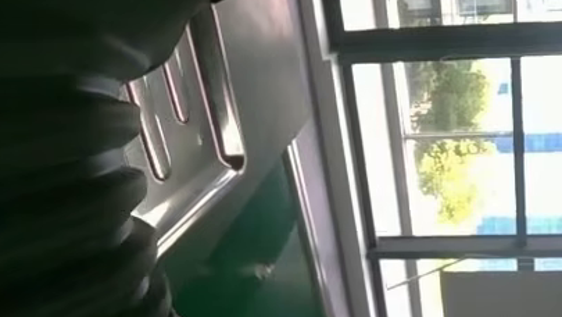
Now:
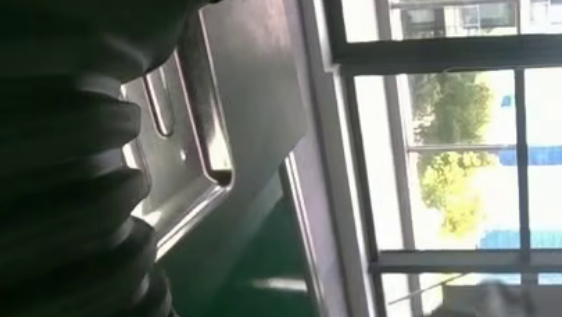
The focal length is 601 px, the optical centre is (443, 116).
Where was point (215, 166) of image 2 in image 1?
[229, 151]
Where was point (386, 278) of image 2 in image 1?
[384, 264]
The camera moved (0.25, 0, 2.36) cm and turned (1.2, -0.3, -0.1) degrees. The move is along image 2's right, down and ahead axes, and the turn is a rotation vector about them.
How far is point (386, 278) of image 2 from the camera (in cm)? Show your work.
Match in image 1: (384, 264)
Lens distortion: small
Without the rotation = (384, 264) rotated by (-1.2, 0.3, 0.1) degrees = (387, 277)
Shift in x = 387 - 386 = 1 px, too small to triangulate
Estimated depth ≈ 336.9 cm
